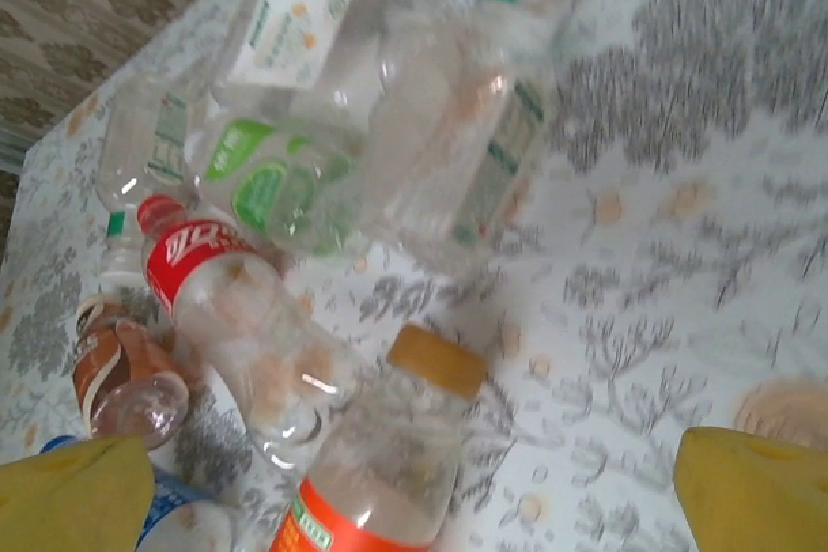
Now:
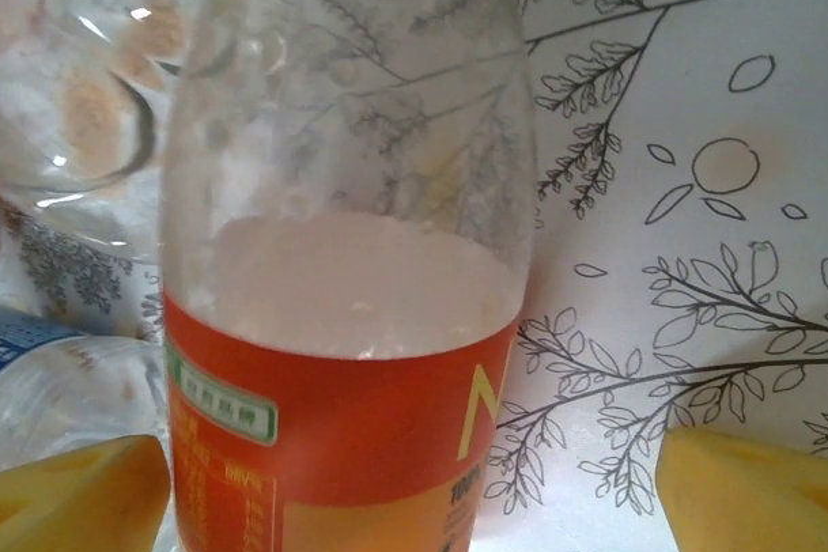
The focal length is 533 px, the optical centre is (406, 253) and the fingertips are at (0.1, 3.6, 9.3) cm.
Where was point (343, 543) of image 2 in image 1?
out of view
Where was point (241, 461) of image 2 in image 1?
out of view
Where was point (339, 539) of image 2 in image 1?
out of view
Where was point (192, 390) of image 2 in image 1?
[304, 523]
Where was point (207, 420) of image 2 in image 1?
[304, 537]
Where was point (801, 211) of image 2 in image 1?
[553, 532]
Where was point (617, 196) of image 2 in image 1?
[490, 509]
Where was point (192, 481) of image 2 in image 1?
out of view
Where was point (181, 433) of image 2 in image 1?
[288, 541]
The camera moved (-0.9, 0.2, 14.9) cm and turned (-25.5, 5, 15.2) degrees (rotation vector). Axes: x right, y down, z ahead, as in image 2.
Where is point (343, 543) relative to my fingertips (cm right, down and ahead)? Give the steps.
In image 1: out of view, so can't triangulate
Depth ≈ 7.8 cm
Right of the camera = (x - centre x) · depth / focal length = (343 - 406) · 7.8 / 533 = -0.9 cm
Down from the camera = (y - centre y) · depth / focal length = (543 - 253) · 7.8 / 533 = 4.2 cm
From the fingertips = (right, down, depth) - fingertips = (-0.9, 4.2, 7.8) - (0.1, 3.6, 9.3) = (-1.0, 0.6, -1.5) cm
Would the fingertips close on that exact spot? yes
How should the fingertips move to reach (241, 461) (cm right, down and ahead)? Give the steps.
In image 1: out of view, so can't triangulate
Depth ≈ 7.5 cm
Right of the camera = (x - centre x) · depth / focal length = (241 - 406) · 7.5 / 533 = -2.3 cm
Down from the camera = (y - centre y) · depth / focal length = (461 - 253) · 7.5 / 533 = 2.9 cm
From the fingertips = (right, down, depth) - fingertips = (-2.3, 2.9, 7.5) - (0.1, 3.6, 9.3) = (-2.4, -0.7, -1.8) cm
Would the fingertips close on that exact spot? maybe
